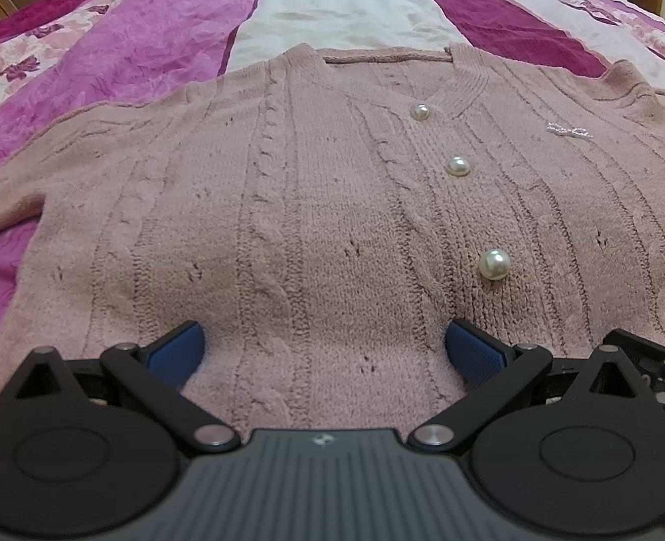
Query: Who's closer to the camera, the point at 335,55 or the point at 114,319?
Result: the point at 114,319
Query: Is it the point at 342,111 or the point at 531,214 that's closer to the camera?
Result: the point at 531,214
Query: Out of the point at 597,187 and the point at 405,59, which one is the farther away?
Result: the point at 405,59
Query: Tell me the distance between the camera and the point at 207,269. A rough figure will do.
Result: approximately 14 centimetres
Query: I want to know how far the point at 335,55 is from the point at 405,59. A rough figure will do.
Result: approximately 7 centimetres
